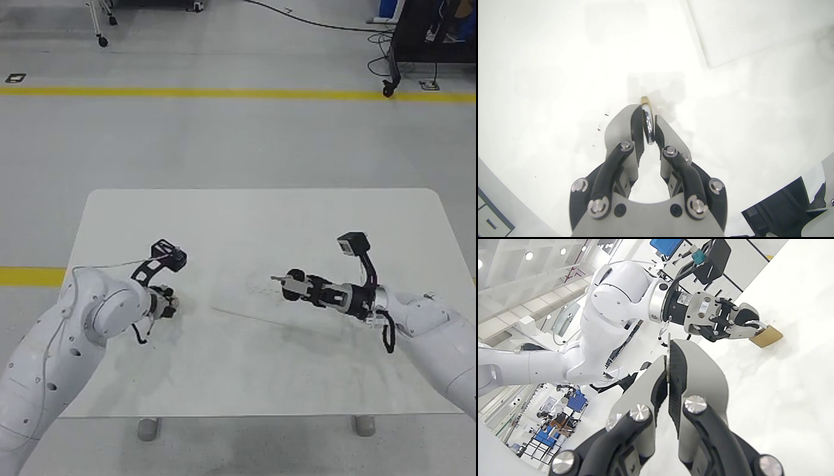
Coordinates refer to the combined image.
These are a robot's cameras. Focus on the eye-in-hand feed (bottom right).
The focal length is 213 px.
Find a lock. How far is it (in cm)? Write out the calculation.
Location: (769, 336)
Edge pixels: (756, 344), (777, 330)
Apparent size = sqrt((777 - 756)^2 + (344 - 330)^2) = 25 px
Real size ≈ 4.0 cm
Distance from the camera = focal length * real size / apparent size = 213 * 4.0 / 25 = 34.1 cm
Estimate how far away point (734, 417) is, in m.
0.341
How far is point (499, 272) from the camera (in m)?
4.371
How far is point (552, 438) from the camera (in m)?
4.916
